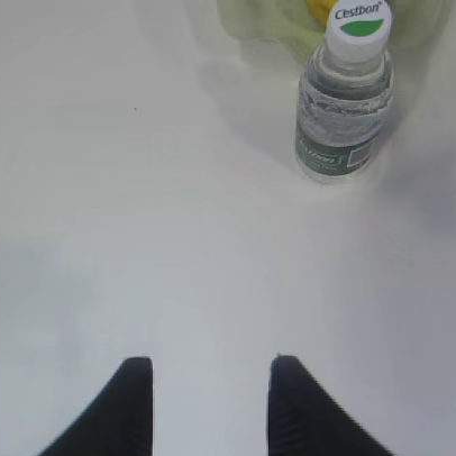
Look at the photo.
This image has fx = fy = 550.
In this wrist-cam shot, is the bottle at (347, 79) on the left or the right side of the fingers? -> Right.
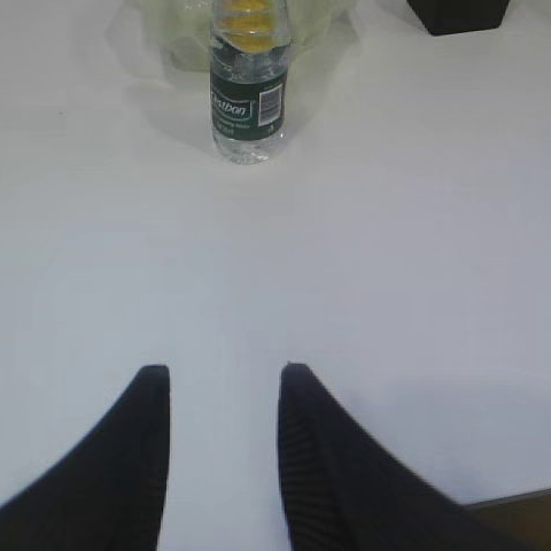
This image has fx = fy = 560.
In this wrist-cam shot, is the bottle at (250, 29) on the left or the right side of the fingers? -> Right.
